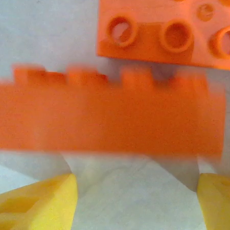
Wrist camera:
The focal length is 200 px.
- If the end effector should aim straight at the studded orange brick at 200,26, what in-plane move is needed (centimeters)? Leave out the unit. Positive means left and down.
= -1.9, -6.8
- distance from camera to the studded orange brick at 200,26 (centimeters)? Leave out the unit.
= 6.0
